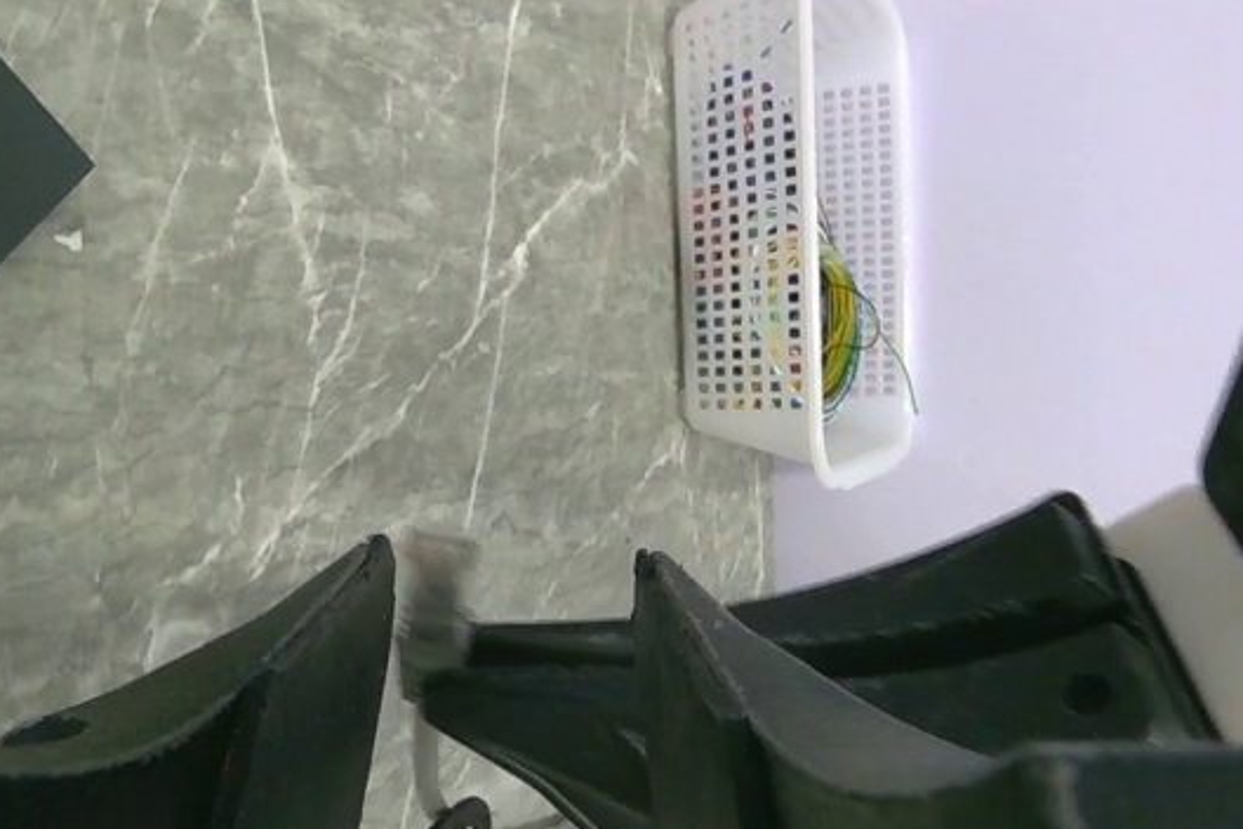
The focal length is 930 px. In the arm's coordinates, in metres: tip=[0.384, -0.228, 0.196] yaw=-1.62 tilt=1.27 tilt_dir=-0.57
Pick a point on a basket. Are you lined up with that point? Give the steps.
Basket: pixel (796, 215)
Spot straight below the gripper: (438, 562)
Gap right in the image ≈ 0.394 m
Gap up in the image ≈ 0.196 m
Image right, in the arm's axes = (cos(yaw), sin(yaw)) = (cos(-1.62), sin(-1.62)) = (-0.049, -0.999)
Image up, in the arm's axes = (-sin(yaw), cos(yaw)) = (0.999, -0.049)
Move = gap right · image right + gap up · image up = 0.394 · (-0.049, -0.999) + 0.196 · (0.999, -0.049) = (0.176, -0.403) m
New position = tip + move = (0.384, -0.228) + (0.176, -0.403) = (0.560, -0.631) m
Distance to move = √(0.176² + (-0.403)²) = 0.440 m
Lined up (within 0.02 m)? 0.440 ≥ 0.02, so no
